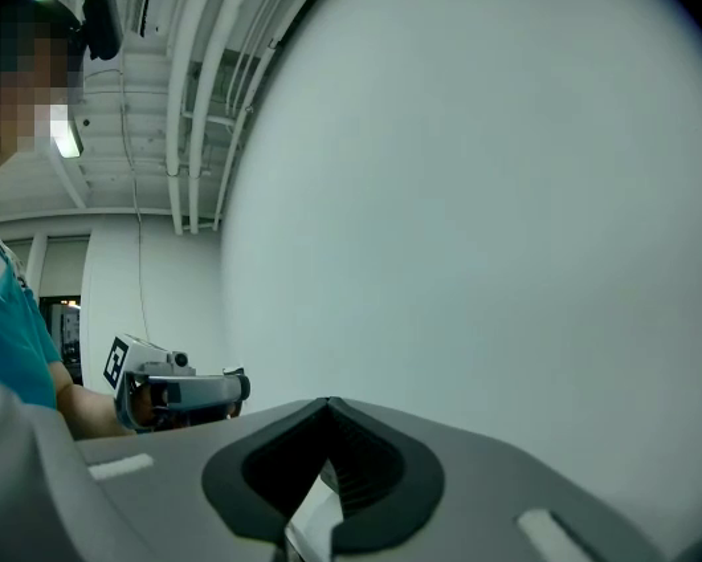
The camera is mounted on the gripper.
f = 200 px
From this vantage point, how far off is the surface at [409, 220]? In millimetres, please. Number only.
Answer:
208
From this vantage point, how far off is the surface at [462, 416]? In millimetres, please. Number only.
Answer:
146
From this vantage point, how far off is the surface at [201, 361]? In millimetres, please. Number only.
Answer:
1507
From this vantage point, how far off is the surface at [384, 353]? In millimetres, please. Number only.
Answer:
225
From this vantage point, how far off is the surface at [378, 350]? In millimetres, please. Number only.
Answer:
233
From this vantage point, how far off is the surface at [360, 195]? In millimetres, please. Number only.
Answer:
268
